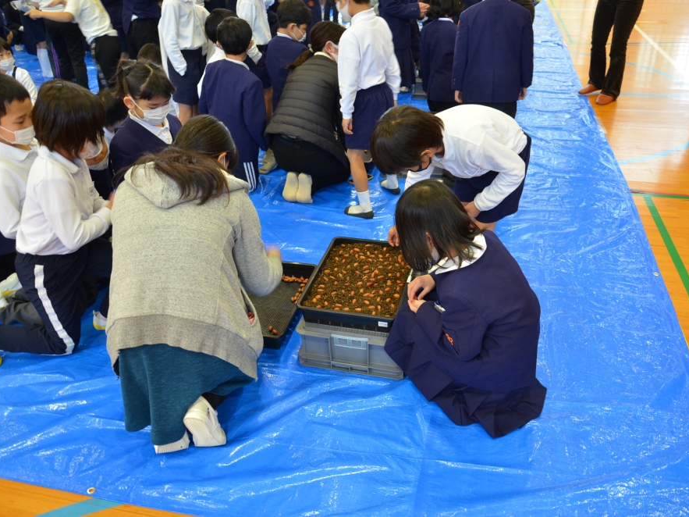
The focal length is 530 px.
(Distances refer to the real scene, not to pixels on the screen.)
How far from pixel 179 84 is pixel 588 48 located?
5.64 m

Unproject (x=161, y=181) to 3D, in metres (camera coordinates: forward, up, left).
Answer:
(1.69, 0.24, 0.57)

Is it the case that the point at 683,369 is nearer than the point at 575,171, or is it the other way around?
the point at 683,369

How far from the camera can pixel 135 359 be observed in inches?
70.2

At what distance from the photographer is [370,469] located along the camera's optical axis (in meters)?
1.81

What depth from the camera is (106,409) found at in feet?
6.90

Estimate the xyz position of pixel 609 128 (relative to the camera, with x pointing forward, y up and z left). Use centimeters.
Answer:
(452, 111, -227)

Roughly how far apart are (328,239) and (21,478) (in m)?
1.87

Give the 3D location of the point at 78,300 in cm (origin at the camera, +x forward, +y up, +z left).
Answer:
(236, -18, 116)

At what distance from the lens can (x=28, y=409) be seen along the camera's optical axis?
2.10 m

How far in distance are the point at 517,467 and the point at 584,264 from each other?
1357 millimetres

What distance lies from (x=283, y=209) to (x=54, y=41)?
330 centimetres

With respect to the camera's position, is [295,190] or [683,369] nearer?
[683,369]

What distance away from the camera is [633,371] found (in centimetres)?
212

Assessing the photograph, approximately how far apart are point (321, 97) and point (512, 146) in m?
1.47

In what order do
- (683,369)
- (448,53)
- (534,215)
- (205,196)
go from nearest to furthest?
(205,196), (683,369), (534,215), (448,53)

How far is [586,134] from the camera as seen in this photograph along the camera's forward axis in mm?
4279

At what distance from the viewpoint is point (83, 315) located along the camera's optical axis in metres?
2.66

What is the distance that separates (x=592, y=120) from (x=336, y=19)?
5193mm

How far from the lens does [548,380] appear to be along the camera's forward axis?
83.2 inches

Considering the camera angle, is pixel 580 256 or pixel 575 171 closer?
pixel 580 256

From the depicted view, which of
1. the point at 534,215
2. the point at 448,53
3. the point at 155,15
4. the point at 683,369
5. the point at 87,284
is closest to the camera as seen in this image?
the point at 683,369

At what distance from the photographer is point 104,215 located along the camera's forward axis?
7.52 ft
